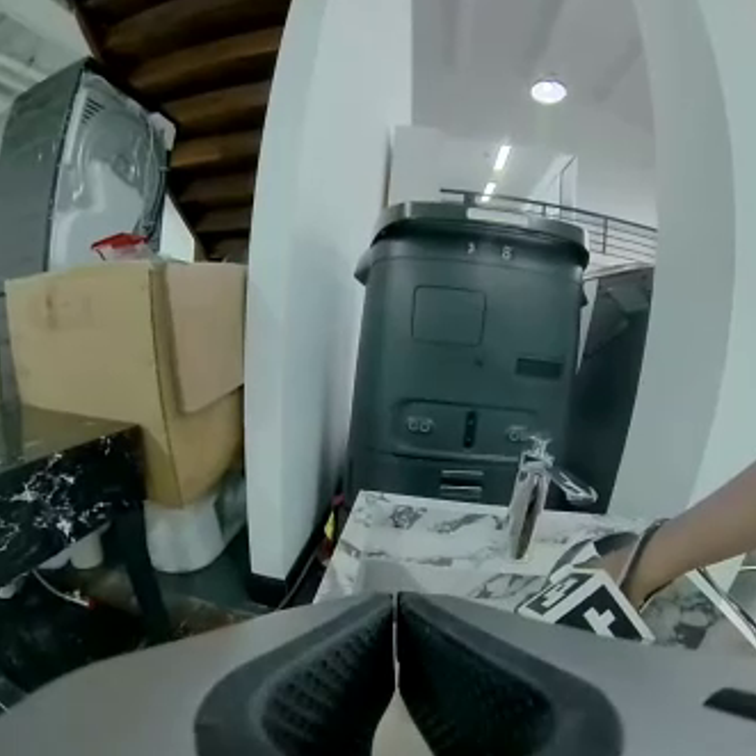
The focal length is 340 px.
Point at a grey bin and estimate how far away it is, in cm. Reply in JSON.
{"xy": [469, 336], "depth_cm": 76.9}
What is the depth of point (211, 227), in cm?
221.4
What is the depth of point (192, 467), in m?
0.652
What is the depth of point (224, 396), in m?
0.703
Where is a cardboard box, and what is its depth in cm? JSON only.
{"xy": [133, 341], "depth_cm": 50.2}
